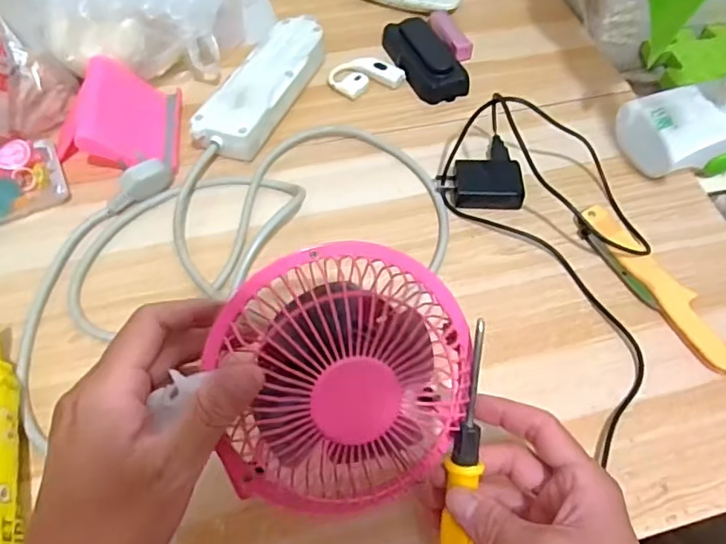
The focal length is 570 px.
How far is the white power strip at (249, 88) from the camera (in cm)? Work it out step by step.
Edges: (316, 21), (219, 154)
Real size ≈ 14.7 cm
Size in the image = √((316 − 219)² + (154 − 21)²) = 165 px
Depth = focal length × real size ÷ size in the image = 570 × 14.7 ÷ 165 = 50.8 cm
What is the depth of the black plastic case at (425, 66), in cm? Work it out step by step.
Edges: (397, 22), (453, 100)
Real size ≈ 9.2 cm
Size in the image = √((453 − 397)² + (100 − 22)²) = 96 px
Depth = focal length × real size ÷ size in the image = 570 × 9.2 ÷ 96 = 54.6 cm
